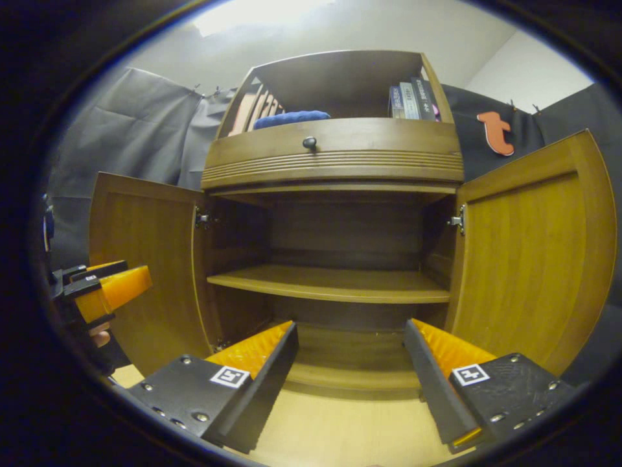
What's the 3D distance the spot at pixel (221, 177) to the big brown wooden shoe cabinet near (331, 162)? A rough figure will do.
0.13 metres

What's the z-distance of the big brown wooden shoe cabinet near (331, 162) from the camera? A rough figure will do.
0.19 metres

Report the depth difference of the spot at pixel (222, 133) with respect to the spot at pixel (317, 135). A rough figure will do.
0.06 metres

